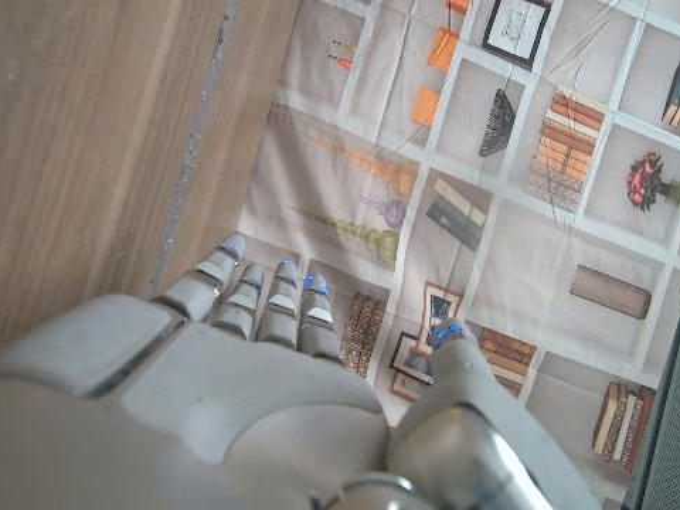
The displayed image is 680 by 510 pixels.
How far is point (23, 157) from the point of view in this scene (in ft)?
0.370

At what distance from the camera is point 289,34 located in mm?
515

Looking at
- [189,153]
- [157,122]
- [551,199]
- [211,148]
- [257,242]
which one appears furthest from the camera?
[551,199]

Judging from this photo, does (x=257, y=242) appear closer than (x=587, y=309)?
Yes

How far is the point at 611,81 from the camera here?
1.965 feet

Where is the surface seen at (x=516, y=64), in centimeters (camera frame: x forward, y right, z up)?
(57.7, 30.0, 30.1)

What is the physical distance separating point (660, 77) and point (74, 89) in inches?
33.88

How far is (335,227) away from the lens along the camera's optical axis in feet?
1.747

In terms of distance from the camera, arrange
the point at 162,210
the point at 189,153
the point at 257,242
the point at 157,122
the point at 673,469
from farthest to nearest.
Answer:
the point at 673,469, the point at 257,242, the point at 189,153, the point at 162,210, the point at 157,122

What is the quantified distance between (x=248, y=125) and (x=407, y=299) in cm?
35.3

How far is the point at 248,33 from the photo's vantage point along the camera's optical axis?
12.89 inches

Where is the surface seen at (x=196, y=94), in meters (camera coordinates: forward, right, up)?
(0.244, -0.112, 0.115)

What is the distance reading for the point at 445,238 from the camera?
56.2cm

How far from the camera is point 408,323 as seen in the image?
0.545 metres

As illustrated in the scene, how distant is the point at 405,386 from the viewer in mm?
564

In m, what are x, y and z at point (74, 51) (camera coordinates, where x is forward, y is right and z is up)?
(0.124, -0.108, 0.076)

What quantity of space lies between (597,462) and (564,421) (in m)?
0.100

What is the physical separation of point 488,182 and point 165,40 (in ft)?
1.723

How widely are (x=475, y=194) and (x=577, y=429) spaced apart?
44.7cm

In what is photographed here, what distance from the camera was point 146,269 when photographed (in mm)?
234

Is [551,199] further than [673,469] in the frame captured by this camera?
No

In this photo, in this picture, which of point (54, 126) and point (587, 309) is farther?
point (587, 309)

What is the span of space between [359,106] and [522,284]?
401 millimetres
